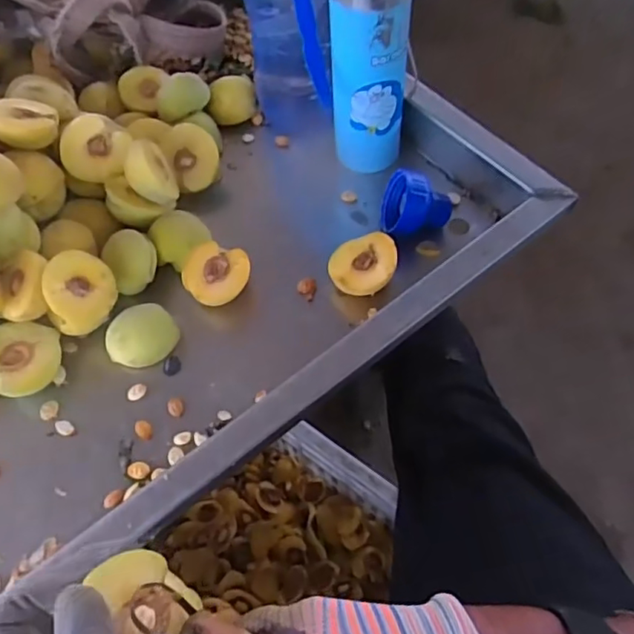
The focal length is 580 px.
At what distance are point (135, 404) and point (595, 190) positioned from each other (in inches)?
41.14

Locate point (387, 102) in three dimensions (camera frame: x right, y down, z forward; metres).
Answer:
(0.064, -0.195, 0.525)

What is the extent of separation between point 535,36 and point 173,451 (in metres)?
1.343

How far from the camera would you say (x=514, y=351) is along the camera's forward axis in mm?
944

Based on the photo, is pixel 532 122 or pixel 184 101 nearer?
pixel 184 101

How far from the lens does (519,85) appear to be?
1260 mm

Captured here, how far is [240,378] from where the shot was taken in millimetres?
494

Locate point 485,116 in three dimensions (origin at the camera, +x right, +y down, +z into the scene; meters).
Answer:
(0.360, -0.428, 1.233)

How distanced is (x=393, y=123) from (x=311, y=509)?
419 mm

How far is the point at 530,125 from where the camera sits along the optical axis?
3.966 ft

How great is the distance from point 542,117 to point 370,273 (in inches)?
36.38

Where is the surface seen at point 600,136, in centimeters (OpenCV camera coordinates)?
(59.1, -37.5, 120.6)

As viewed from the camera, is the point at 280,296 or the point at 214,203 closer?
the point at 280,296

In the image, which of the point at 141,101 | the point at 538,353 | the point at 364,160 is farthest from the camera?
the point at 538,353

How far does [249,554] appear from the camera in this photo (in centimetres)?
61.5

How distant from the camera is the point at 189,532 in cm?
63.7

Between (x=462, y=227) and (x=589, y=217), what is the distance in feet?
2.498

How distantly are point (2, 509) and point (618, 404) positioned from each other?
92.4 cm

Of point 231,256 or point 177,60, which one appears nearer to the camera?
point 231,256

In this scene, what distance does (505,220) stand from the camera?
491mm

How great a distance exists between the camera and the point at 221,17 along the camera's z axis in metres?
0.669

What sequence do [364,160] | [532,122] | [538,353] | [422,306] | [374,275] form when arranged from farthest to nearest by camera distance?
[532,122], [538,353], [364,160], [374,275], [422,306]

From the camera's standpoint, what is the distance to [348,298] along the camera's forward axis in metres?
0.532
